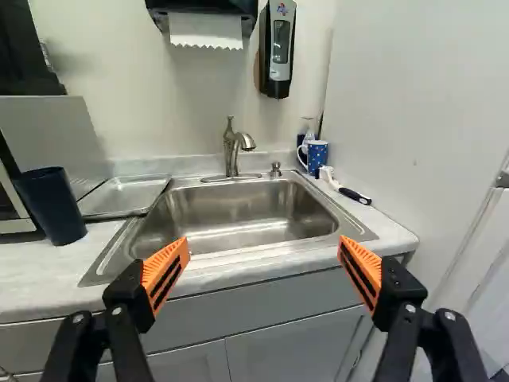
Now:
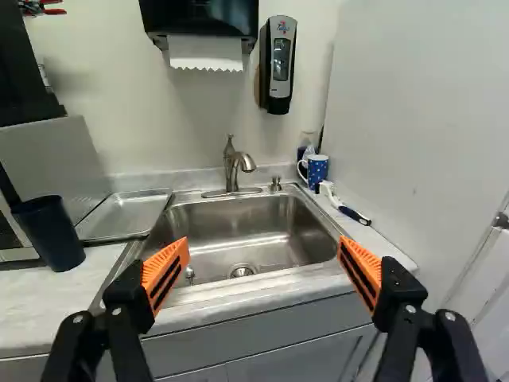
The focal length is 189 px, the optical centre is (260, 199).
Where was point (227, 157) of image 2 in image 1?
[227, 140]
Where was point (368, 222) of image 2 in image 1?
[368, 201]
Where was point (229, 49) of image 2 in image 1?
[229, 28]
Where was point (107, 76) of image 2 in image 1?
[108, 57]
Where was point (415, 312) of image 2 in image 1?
on the gripper
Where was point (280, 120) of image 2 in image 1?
[280, 105]
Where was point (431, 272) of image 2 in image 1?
[432, 243]
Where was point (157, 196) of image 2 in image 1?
[156, 181]
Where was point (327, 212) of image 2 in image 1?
[327, 193]
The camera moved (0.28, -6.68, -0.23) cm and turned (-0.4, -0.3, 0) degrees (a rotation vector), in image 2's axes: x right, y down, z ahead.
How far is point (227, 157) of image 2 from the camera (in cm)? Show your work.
Same point in image 1: (227, 140)
Lens distortion: small
Without the rotation = (227, 140) rotated by (0.4, 0.3, 0) degrees = (228, 139)
Disparity in y = 139 − 157 = -18 px
Pixels from centre = 139 − 199 = -60 px
Depth = (focal length × move down − pixels from centre × move ahead) / disparity = (189 × (-6.68) − (-60) × (-0.23)) / (-18) = (-1262.52 − 13.8) / (-18) = -1276.32 / (-18) = 70.9 cm
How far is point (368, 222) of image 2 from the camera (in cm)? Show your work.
Same point in image 1: (368, 201)
Lens distortion: small
Without the rotation = (368, 201) rotated by (0.4, 0.3, 0) degrees = (369, 200)
Disparity in y = 200 − 222 = -22 px
Pixels from centre = 200 − 199 = 1 px
Depth = (focal length × move down − pixels from centre × move ahead) / disparity = (189 × (-6.68) − 1 × (-0.23)) / (-22) = (-1262.52 − (-0.23)) / (-22) = -1262.29 / (-22) = 57.4 cm
